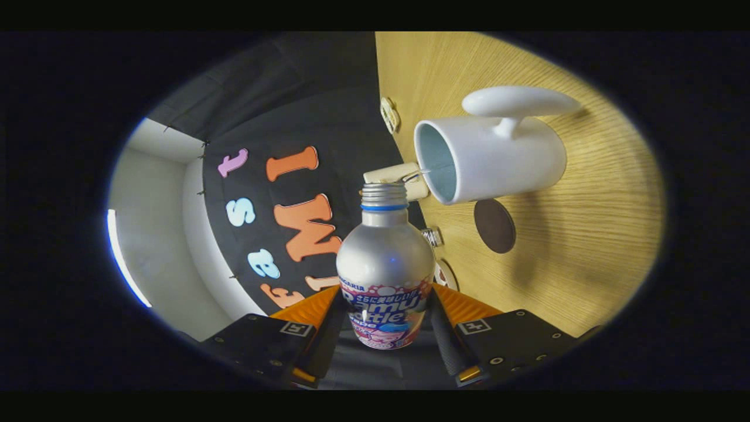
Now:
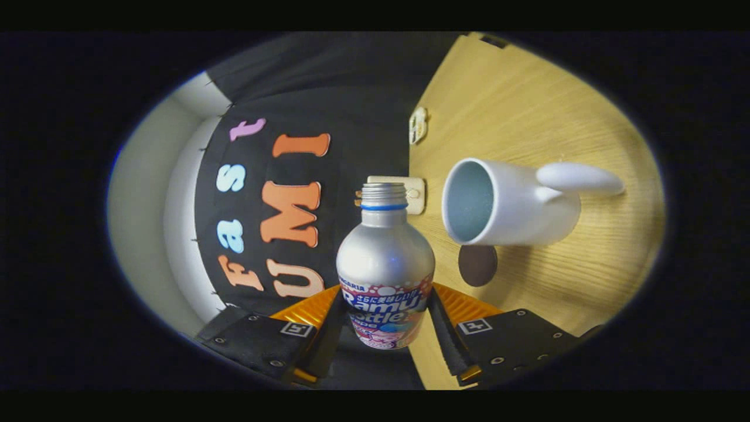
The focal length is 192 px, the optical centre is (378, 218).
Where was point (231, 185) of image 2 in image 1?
[244, 218]
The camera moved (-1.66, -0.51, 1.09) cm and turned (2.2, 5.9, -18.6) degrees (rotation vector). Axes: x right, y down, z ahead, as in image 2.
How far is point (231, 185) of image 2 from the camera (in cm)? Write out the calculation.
In image 1: (244, 218)
Lens distortion: too large to triangulate
Depth by eye ≈ 60.3 cm
